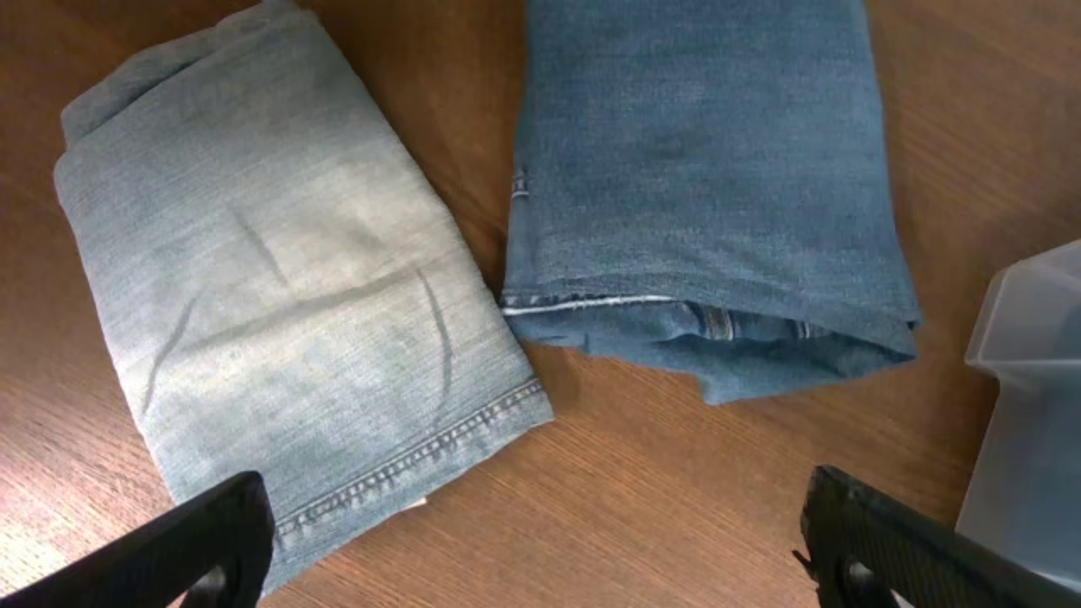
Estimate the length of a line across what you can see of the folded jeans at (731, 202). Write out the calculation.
True size ≈ 18.2 cm
Endpoints: (512, 202), (890, 202)
Size in the image = 890 - 512 = 378 px
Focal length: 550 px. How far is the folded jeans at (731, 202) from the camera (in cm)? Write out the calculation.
Depth = focal length * true size / size in the image = 550 * 18.2 / 378 = 26.5 cm
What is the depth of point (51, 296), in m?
0.283
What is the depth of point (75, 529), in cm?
26.5
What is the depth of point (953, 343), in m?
0.304
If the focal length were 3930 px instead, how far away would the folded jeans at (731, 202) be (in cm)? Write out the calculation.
Depth = focal length * true size / size in the image = 3930 * 18.2 / 378 = 189.2 cm
